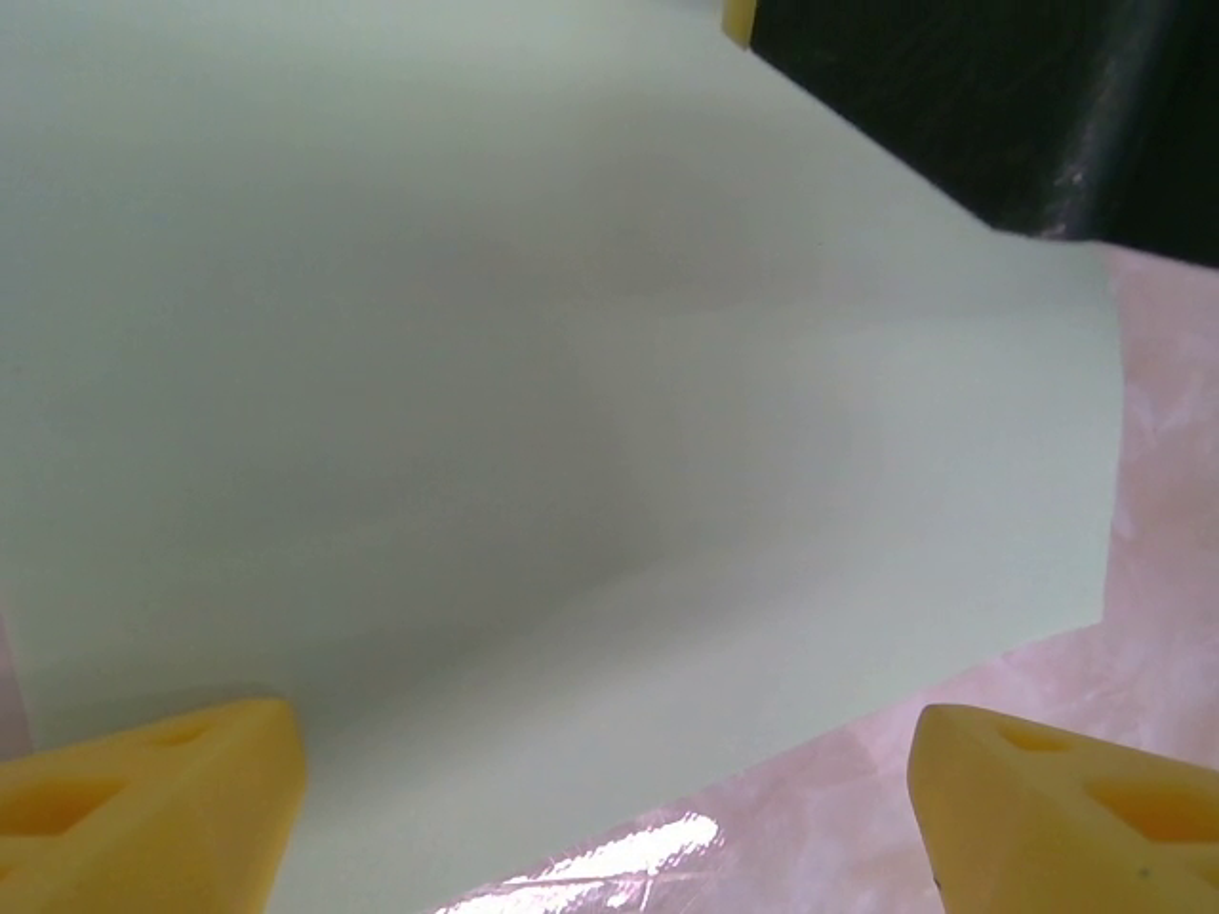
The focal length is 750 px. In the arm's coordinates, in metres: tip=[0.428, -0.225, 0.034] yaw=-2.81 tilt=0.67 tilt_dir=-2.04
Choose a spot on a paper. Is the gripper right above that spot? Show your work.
Paper: pixel (501, 389)
Going straight down, the gripper lands at: (541, 696)
Gap right in the picture ≈ -0.007 m
Gap up in the picture ≈ 0.044 m
Picture right, in the arm's axes = (cos(yaw), sin(yaw)) = (cos(-2.81), sin(-2.81)) = (-0.946, -0.326)
Picture up, in the arm's axes = (-sin(yaw), cos(yaw)) = (0.326, -0.946)
Move = gap right × picture right + gap up × picture up = -0.007 × (-0.946, -0.326) + 0.044 × (0.326, -0.946) = (0.021, -0.039) m
New position = tip + move = (0.428, -0.225) + (0.021, -0.039) = (0.449, -0.264) m
Length of the move = √(0.021² + (-0.039)²) = 0.044 m
Lined up (within 0.02 m)? 0.044 ≥ 0.02, so no
